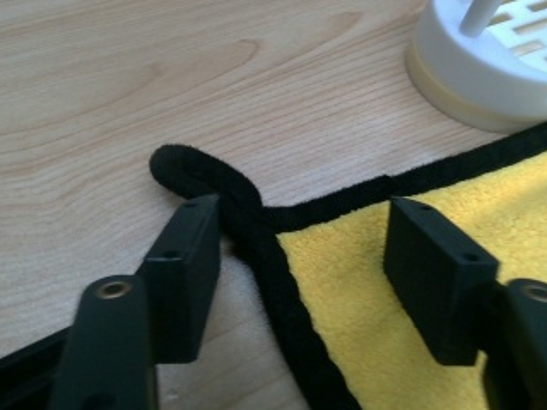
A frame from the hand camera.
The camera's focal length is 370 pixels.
Q1. The spot at <28, 158> — depth? Round it.
A1. 13 cm from the camera.

Q2. I'd like the distance from the camera to the spot at <469, 265>. Round it.
A2. Somewhere near 7 cm.

Q3. Which sits further from the lens, the spot at <45, 74> or the spot at <163, 303>?
A3. Farther: the spot at <45, 74>

Q4. I'd like to know the distance between the spot at <195, 255> and the spot at <45, 74>. Round it.
A4. Around 12 cm.

